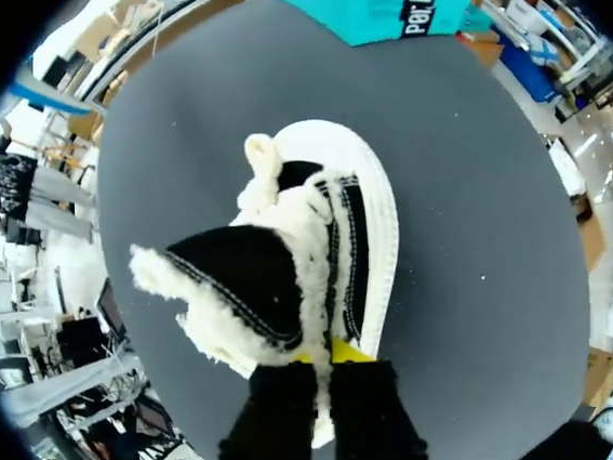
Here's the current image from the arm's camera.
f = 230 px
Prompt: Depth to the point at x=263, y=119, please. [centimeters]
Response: roughly 23.5 cm

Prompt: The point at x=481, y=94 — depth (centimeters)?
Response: roughly 20.0 cm

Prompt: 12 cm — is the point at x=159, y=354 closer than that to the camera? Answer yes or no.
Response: no

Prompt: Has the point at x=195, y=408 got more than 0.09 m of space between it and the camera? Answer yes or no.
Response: yes

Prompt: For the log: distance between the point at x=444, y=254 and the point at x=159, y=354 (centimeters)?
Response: roughly 36.0 cm

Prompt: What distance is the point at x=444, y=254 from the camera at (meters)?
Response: roughly 0.185 m

